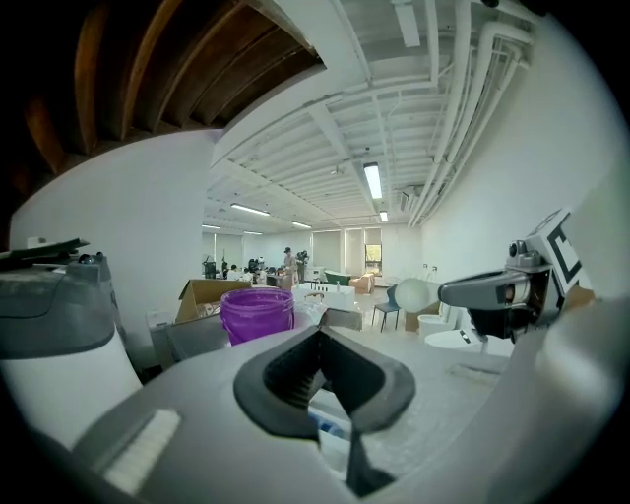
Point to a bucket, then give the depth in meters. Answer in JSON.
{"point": [256, 313], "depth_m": 0.25}

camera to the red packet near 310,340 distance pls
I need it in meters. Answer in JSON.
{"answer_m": null}

